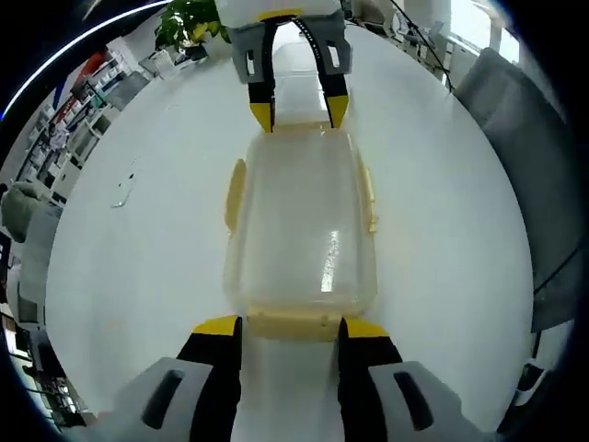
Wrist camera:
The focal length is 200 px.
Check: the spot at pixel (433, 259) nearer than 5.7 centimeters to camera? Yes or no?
no
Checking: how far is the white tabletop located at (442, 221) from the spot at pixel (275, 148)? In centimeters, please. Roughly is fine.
Looks like 18 centimeters.
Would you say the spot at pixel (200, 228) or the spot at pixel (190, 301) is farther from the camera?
I'd go with the spot at pixel (200, 228).
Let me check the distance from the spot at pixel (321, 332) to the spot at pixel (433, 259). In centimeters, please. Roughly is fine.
About 11 centimeters apart.
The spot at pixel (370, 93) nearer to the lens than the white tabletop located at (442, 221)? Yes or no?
no
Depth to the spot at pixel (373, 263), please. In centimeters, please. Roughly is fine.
It's about 13 centimeters away.
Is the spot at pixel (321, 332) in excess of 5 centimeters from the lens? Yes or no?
yes
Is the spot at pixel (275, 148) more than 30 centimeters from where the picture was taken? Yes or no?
no
